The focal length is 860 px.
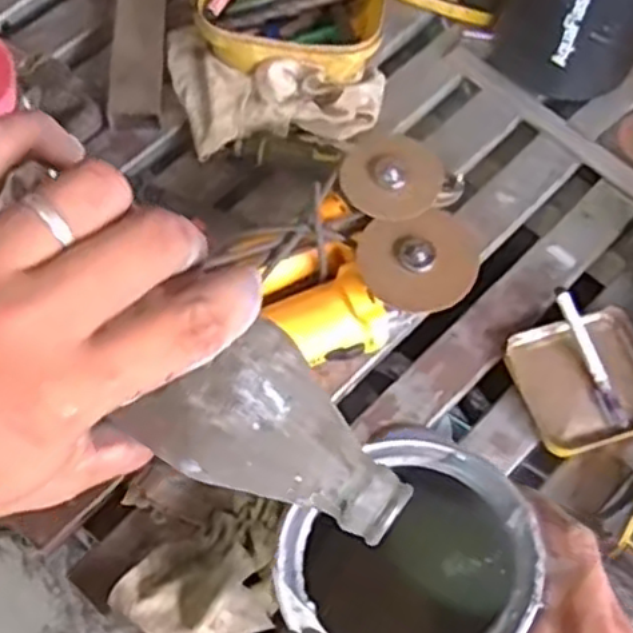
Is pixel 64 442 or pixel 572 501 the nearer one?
pixel 64 442

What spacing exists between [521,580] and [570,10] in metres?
0.616

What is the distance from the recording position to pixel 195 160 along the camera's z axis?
84.6 cm

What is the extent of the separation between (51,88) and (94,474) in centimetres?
63.8

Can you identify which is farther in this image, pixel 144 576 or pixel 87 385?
pixel 144 576

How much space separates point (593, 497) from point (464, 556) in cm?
34.2

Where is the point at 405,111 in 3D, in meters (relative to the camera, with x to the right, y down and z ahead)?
(0.088, -0.199, 0.887)

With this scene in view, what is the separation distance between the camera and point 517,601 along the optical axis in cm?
30.8

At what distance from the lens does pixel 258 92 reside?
0.820m

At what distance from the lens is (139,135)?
857 mm

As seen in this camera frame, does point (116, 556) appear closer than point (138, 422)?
No

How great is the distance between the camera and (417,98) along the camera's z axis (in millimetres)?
901

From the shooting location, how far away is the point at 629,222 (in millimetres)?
838

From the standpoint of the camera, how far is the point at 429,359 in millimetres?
762

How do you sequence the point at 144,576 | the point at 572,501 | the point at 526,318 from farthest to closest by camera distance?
the point at 526,318, the point at 572,501, the point at 144,576

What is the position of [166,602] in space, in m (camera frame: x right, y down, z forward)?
(-0.115, 0.218, 0.630)

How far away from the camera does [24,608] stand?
1.458 m

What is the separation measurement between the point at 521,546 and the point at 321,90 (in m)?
0.591

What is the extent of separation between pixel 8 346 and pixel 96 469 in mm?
83

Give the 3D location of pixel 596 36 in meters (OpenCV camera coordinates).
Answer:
(0.251, -0.247, 0.815)

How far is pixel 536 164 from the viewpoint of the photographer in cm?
86.6

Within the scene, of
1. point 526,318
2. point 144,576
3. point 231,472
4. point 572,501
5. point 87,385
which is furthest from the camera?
point 526,318

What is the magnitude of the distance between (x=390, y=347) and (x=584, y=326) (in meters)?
0.171
